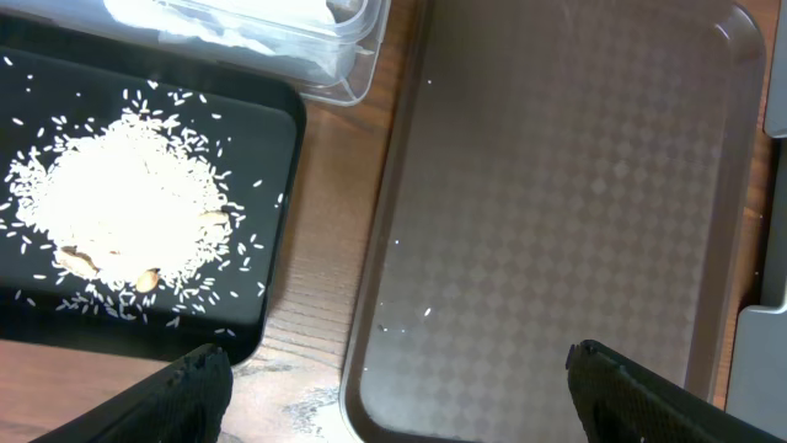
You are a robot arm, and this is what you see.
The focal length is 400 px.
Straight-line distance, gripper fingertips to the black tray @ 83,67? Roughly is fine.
roughly 31 centimeters
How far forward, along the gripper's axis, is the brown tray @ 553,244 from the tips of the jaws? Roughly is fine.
Something like 21 centimeters.
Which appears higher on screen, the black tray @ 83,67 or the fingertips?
The black tray @ 83,67 is higher in the 2D image.
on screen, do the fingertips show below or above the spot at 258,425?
In the photo, the fingertips are above the spot at 258,425.
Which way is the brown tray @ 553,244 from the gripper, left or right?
Looks like right.
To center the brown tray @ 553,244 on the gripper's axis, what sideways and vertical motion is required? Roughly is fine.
The gripper should go 13 centimeters to the right and 8 centimeters down.
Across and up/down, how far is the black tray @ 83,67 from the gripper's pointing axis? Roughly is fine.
The alignment correction needed for the black tray @ 83,67 in gripper coordinates is 22 centimeters to the left and 5 centimeters up.
